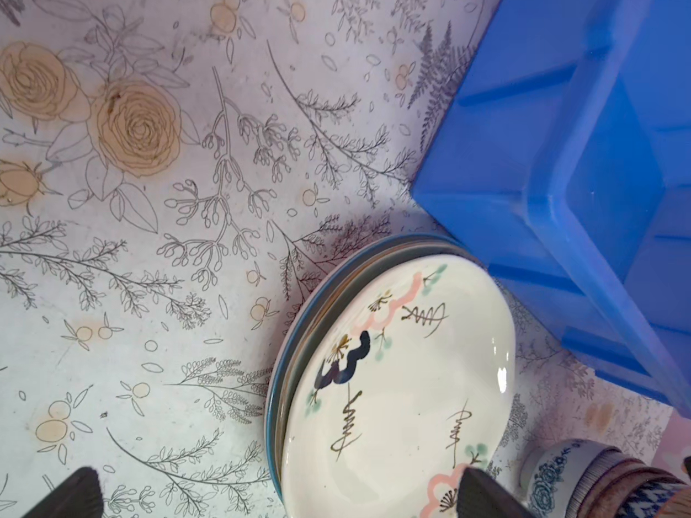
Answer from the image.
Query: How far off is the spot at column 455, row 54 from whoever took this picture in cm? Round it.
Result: Somewhere near 27 cm.
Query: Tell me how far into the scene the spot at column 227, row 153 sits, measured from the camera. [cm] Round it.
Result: It's roughly 19 cm from the lens.
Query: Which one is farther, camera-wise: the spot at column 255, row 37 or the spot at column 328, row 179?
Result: The spot at column 328, row 179 is further away.
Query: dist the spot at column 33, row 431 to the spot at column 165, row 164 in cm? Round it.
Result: About 13 cm apart.
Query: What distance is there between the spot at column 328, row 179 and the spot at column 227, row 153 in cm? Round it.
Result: About 6 cm, straight-line.
